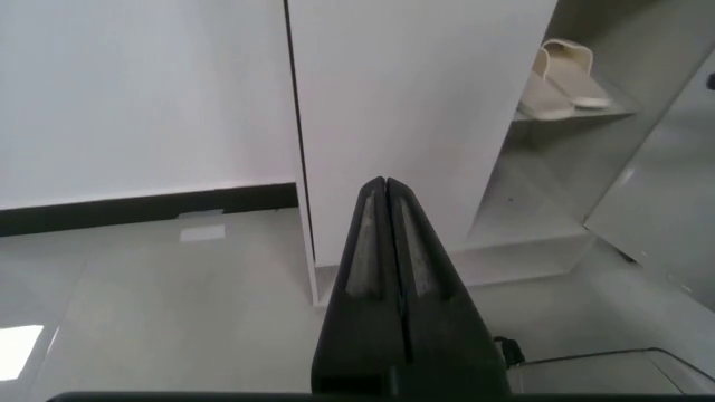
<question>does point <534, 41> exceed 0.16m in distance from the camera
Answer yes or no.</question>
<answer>yes</answer>
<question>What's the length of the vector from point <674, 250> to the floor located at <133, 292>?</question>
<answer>0.642m</answer>
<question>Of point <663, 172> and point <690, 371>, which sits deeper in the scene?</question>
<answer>point <690, 371></answer>
